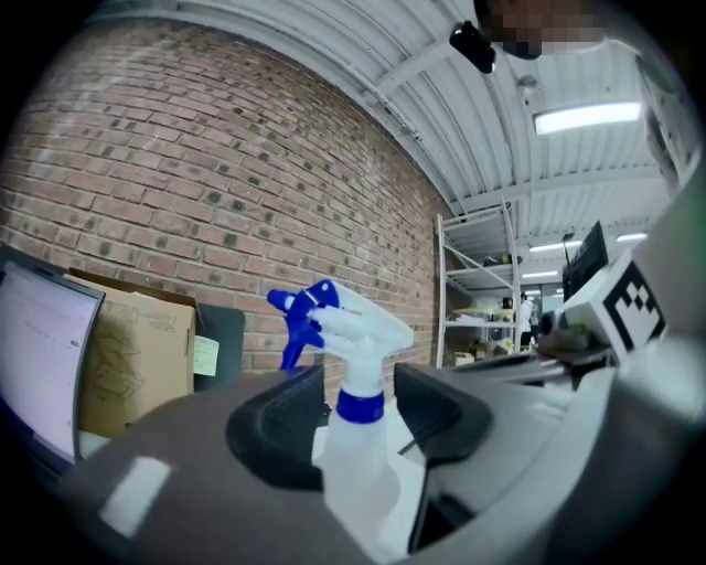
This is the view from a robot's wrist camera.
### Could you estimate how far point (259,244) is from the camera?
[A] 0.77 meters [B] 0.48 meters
[B] 0.48 meters

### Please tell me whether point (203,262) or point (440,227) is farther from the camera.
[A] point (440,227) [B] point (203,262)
[A] point (440,227)

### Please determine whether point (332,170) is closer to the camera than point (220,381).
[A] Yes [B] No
[B] No

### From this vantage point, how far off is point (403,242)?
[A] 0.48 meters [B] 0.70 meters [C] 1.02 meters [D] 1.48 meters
[C] 1.02 meters

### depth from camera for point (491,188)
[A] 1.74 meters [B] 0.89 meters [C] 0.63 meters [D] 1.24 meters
[A] 1.74 meters

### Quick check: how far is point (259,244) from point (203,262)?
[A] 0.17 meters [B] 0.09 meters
[A] 0.17 meters

